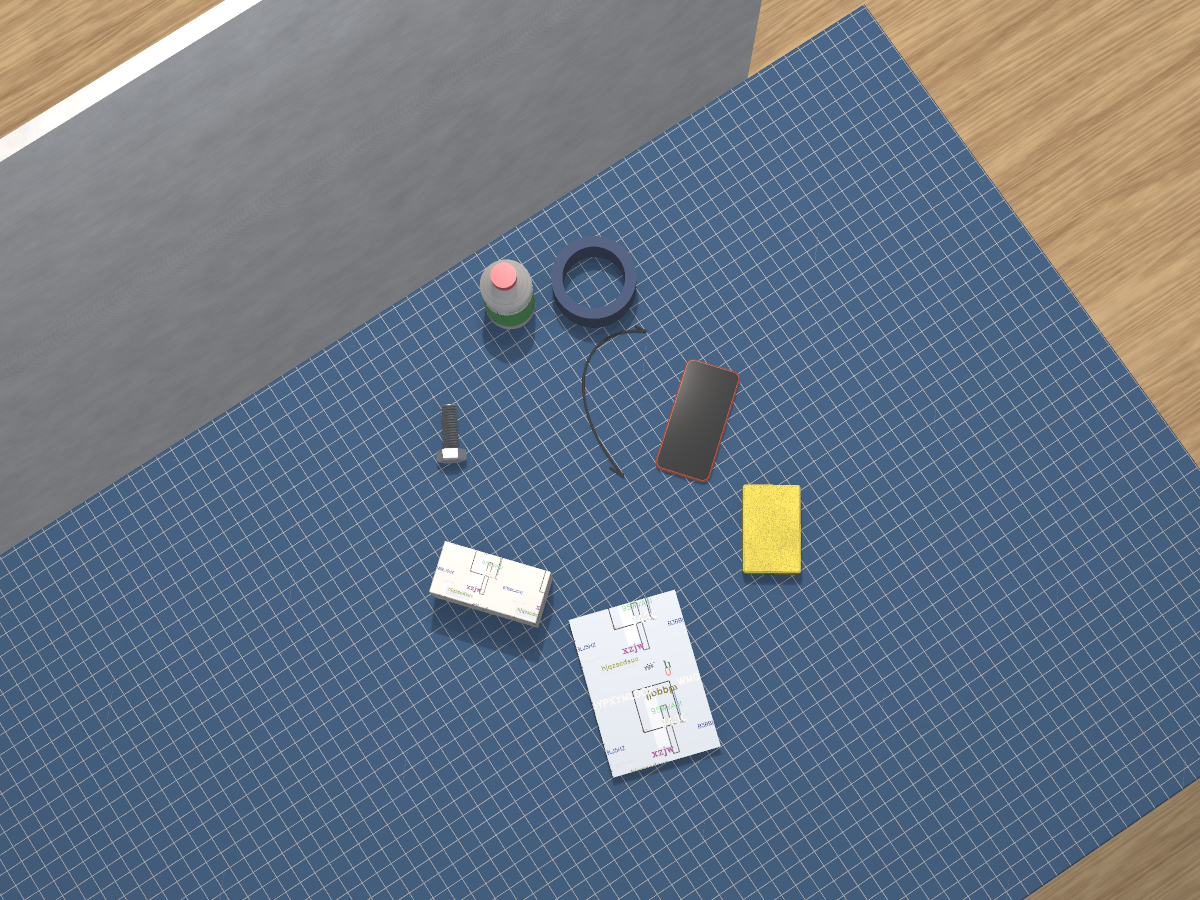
**how far is it the surface at column 763, row 541 to the box located at column 491, row 584
Use centimetres. No need to be exact.**
33

**Estimate the real-world distance between the phone located at column 697, row 420 and the book located at column 644, row 683. Use centimetres. No need to be exact.**
32

**Camera distance of the phone located at column 697, row 420 in centimetres? No need to be exact.**
232

**Which is the far one, the surface at column 317, row 456 or the surface at column 38, row 153?**
surface at column 317, row 456

**Camera distance of the book located at column 644, row 683 in centimetres? No need to be exact.**
226

**Could you estimate how far the box located at column 491, row 584 is from the camera in centimetres? No need to be exact.**
223

**What's the camera depth reading for the surface at column 465, row 547 in centimetres? No need to be exact.**
223

**Q: distance between the surface at column 38, row 153 and the surface at column 579, row 609 in centimetres? No need to be exact.**
82

